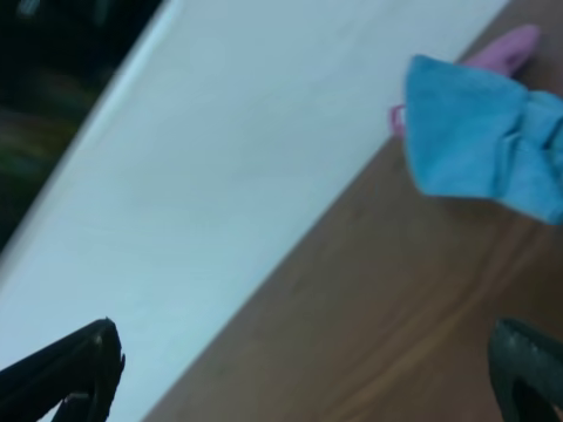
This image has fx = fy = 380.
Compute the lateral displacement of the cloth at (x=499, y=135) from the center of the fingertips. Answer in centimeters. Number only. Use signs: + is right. 18.0
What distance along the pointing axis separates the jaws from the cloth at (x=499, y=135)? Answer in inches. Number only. 10.7
